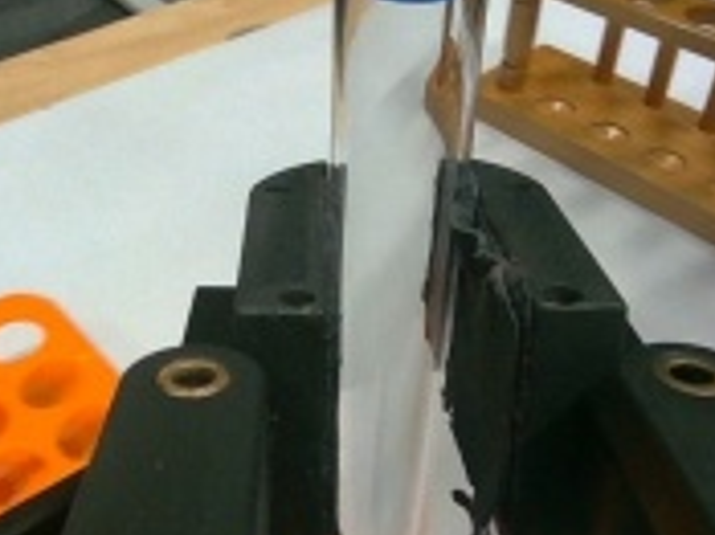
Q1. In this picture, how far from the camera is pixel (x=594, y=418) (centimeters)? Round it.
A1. From the look of it, pixel (x=594, y=418) is 8 cm from the camera.

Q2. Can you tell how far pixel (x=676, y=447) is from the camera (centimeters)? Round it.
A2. Pixel (x=676, y=447) appears at a camera distance of 6 cm.

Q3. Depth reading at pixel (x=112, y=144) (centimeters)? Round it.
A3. In this image, the depth of pixel (x=112, y=144) is roughly 42 cm.

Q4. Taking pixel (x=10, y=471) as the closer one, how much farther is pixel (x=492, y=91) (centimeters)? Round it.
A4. Subtracting the depth of pixel (x=10, y=471) from that of pixel (x=492, y=91) gives 21 cm.

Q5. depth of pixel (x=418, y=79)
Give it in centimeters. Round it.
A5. From where the picture was taken, pixel (x=418, y=79) is about 8 cm away.

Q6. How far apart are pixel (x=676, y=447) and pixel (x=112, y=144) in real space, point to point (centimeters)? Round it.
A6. A straight line from pixel (x=676, y=447) to pixel (x=112, y=144) would be 39 cm long.

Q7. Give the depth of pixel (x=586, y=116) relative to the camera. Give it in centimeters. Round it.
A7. The image puts pixel (x=586, y=116) at a depth of 43 cm.

